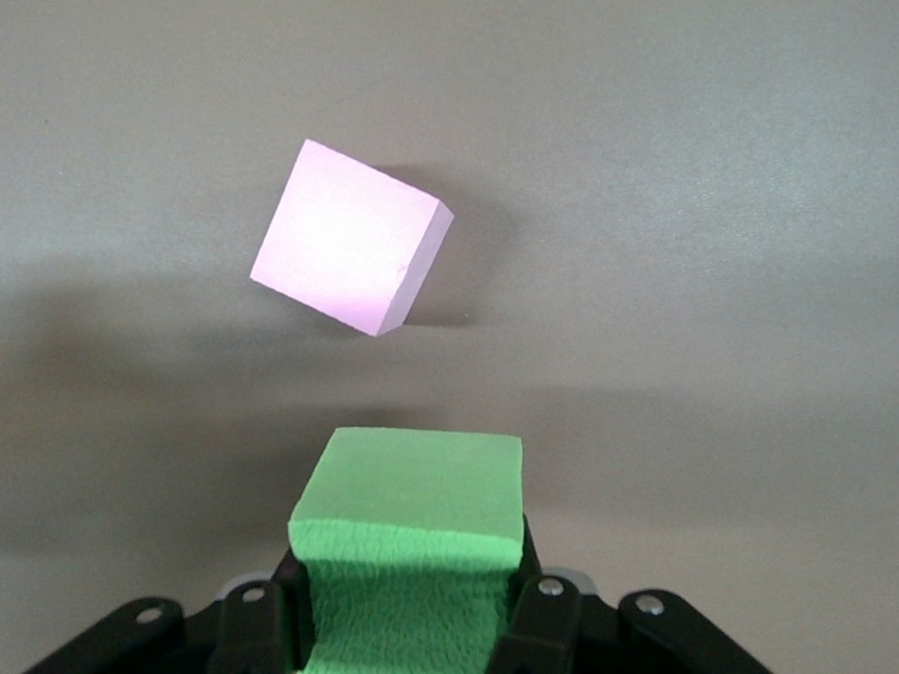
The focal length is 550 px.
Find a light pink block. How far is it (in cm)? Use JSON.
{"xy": [354, 238], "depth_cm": 21.4}
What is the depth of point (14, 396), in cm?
30.7
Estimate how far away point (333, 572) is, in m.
0.126
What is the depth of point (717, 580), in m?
0.275
